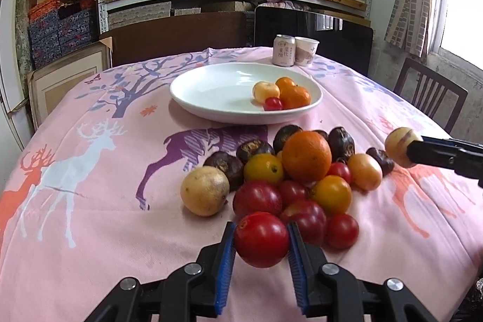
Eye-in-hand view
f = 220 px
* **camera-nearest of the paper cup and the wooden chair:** the paper cup
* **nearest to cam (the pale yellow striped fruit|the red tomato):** the red tomato
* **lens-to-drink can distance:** 526 mm
